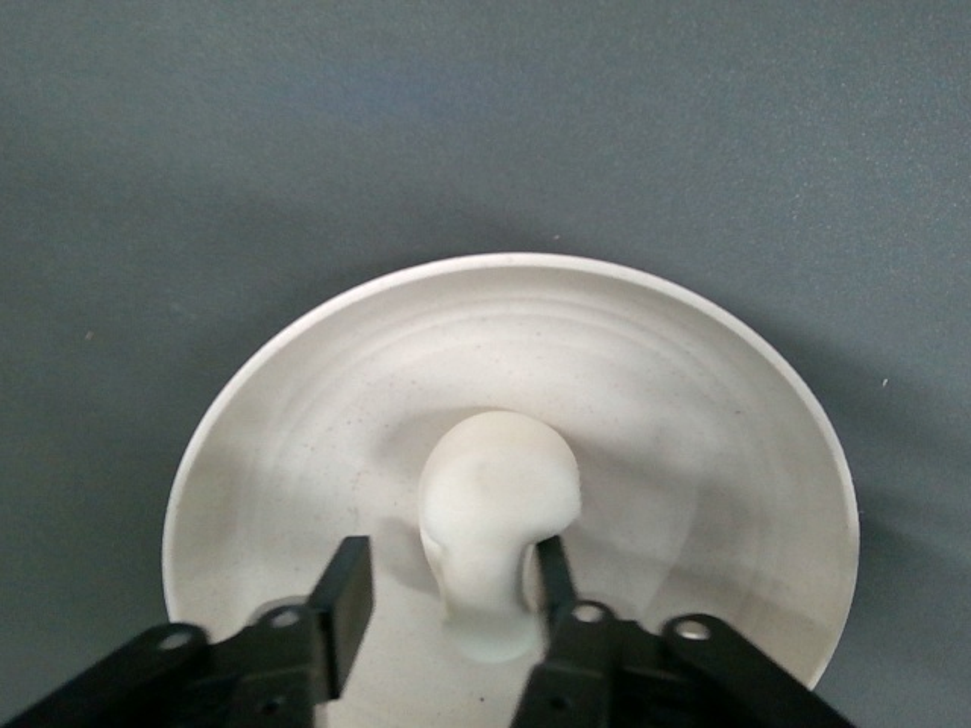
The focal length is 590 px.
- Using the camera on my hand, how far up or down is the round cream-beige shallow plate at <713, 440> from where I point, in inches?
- You need 1.6 inches up.
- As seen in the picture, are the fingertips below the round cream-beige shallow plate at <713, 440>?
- Yes.
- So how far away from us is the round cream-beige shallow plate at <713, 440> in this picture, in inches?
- Roughly 6.8 inches from the viewpoint.
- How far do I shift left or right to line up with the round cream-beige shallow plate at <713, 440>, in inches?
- Around 3.0 inches right.
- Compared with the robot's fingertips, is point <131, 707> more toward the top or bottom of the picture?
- Point <131, 707> is nearer the bottom of the picture than the robot's fingertips.
